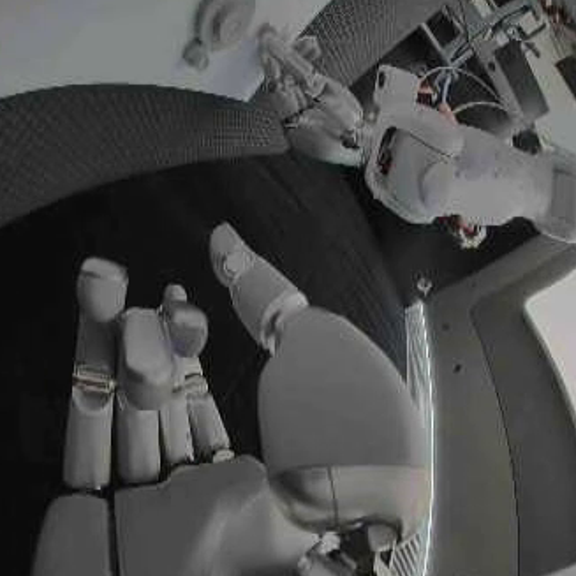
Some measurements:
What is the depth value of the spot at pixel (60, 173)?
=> 15.2 cm
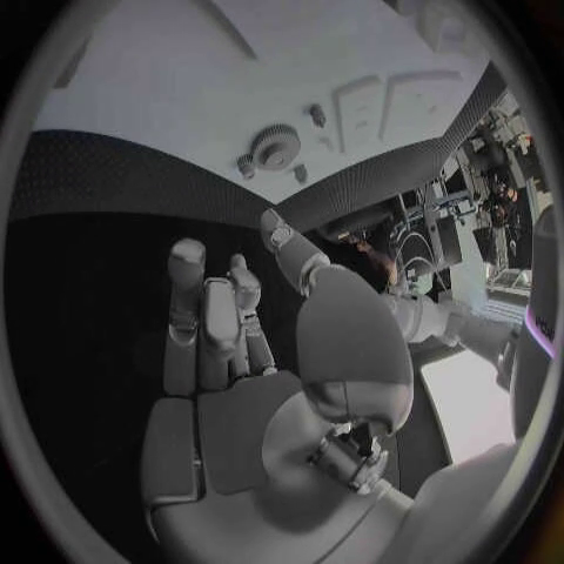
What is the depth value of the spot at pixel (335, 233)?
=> 150.9 cm
